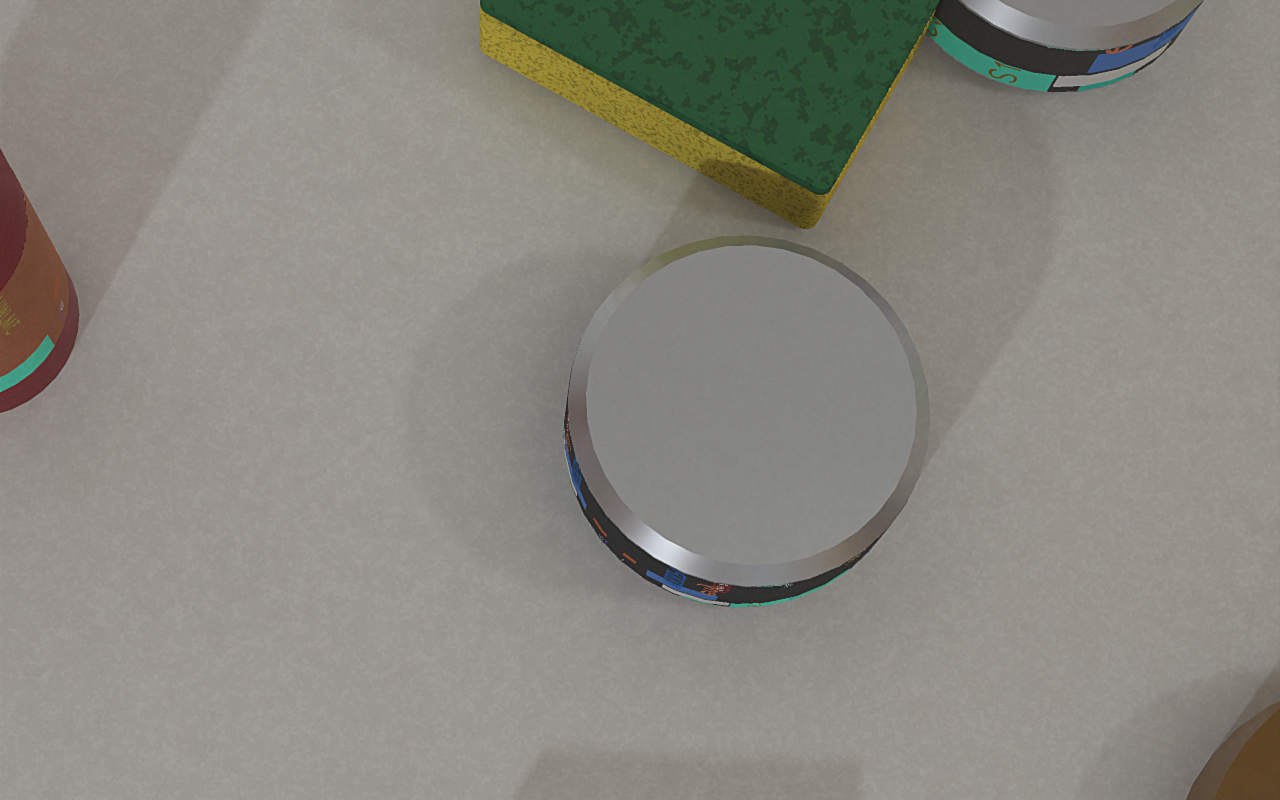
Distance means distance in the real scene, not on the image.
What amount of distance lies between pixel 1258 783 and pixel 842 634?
0.102 meters

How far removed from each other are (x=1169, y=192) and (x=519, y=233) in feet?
0.553

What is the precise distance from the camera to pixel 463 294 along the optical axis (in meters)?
0.543

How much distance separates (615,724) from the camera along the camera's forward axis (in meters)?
0.517

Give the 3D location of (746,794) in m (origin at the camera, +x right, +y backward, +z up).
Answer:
(0.025, -0.514, -0.093)

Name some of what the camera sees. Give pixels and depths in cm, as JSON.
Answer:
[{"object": "can", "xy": [744, 420], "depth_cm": 50.3}]

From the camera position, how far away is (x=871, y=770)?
518 millimetres

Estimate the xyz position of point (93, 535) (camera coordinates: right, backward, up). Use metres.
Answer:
(-0.130, -0.520, -0.032)

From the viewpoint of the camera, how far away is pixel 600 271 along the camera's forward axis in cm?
54.8

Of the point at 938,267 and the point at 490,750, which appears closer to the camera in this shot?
the point at 490,750

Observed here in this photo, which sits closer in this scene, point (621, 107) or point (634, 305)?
point (634, 305)

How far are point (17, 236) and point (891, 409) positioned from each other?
7.83 inches

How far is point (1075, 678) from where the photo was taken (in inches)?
20.78

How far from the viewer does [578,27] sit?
0.532m

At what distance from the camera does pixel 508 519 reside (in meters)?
0.528

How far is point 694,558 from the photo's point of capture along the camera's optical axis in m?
0.494

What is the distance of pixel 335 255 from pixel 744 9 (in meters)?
0.118
